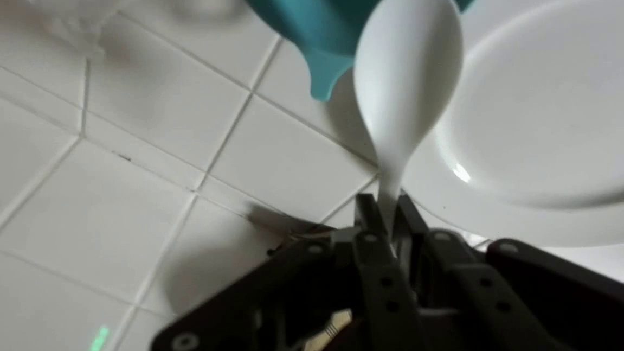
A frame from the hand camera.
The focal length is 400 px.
[INFO] white spoon pixel: (410, 61)
[INFO] z offset the spot at pixel (48, 94) from the spot at pixel (332, 61): 15.5 cm
[INFO] camera range to the spot at pixel (335, 215): 35.0 cm
[INFO] plate in frame: YES
